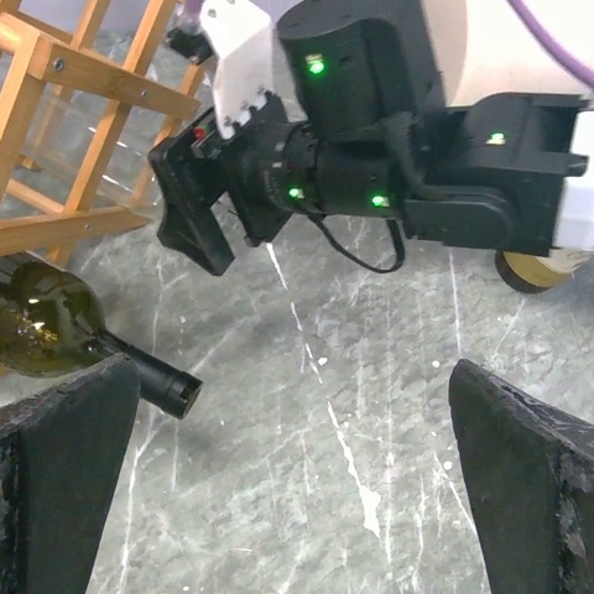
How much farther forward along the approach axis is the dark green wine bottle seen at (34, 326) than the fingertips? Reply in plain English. The along-axis distance from the fingertips to the dark green wine bottle seen at (34, 326) works out to 12 centimeters.
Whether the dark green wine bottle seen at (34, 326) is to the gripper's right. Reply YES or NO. NO.
